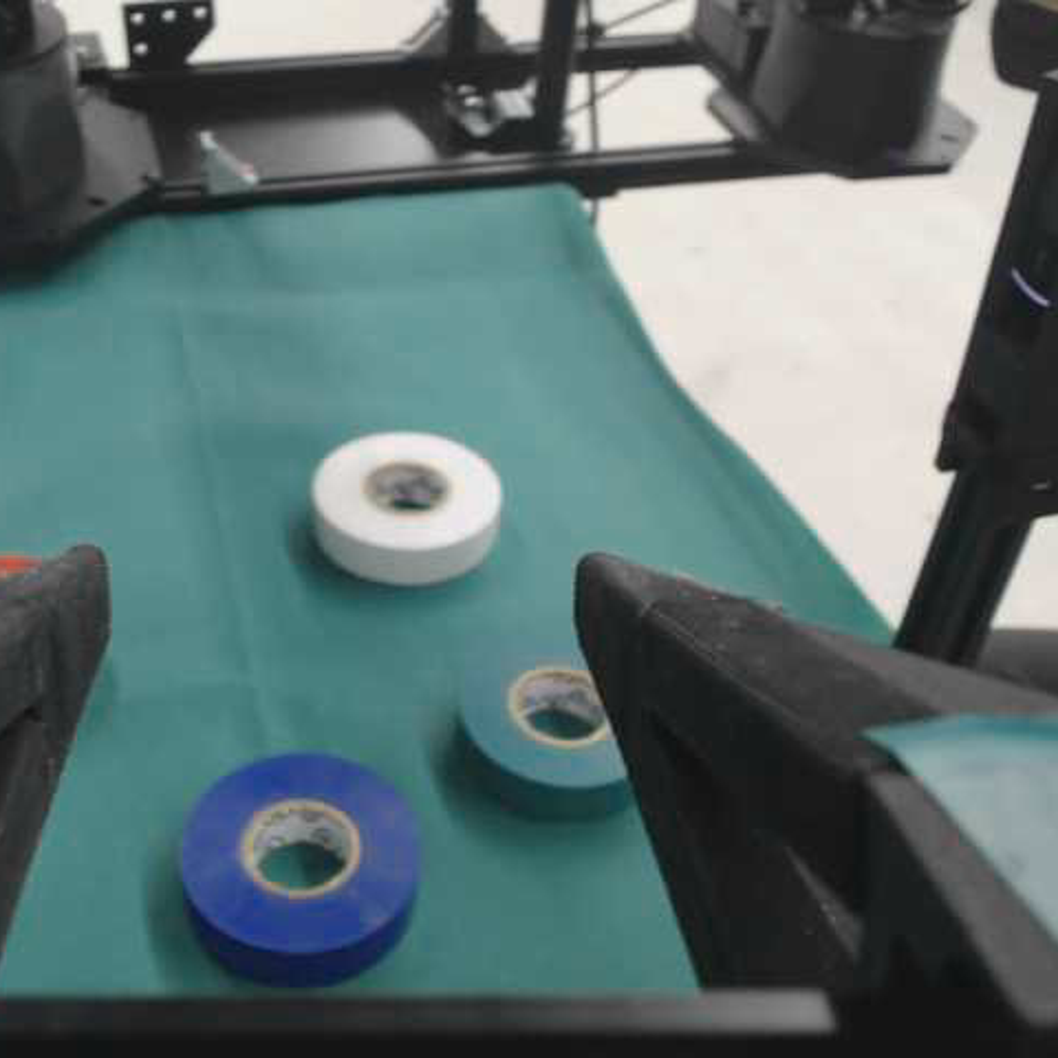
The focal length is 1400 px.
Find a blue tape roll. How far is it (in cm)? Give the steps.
Location: (303, 937)
Endpoints: (181, 870), (417, 870)
Apparent size = 417 − 181 = 236 px
Real size ≈ 7.2 cm
Depth = focal length × real size / apparent size = 1400 × 7.2 / 236 = 42.7 cm
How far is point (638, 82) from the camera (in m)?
1.027
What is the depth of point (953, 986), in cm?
8.8
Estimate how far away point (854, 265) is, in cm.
249.6
